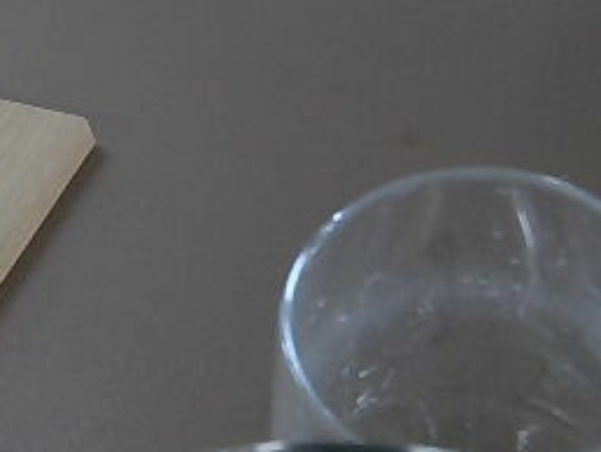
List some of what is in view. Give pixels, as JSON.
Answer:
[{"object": "glass", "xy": [490, 341]}]

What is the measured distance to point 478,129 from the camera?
1.532ft

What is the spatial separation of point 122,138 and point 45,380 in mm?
128

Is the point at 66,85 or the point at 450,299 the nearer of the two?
the point at 450,299

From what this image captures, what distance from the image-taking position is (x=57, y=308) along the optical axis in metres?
0.431

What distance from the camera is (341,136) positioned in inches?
18.64

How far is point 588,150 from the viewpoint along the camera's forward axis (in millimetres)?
452

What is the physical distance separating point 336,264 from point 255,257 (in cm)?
24.8

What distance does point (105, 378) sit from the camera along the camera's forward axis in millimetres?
406

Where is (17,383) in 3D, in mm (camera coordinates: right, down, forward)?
(-109, 61, 409)

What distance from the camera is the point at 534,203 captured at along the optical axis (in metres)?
0.190

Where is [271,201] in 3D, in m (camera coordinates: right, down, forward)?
(-0.012, -0.010, 0.455)

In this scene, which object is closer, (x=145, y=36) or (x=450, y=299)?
(x=450, y=299)

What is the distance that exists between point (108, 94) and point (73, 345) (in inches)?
5.60

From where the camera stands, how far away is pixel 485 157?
45.6 cm

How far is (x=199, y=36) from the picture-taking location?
0.529m

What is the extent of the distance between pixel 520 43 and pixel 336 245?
13.13 inches
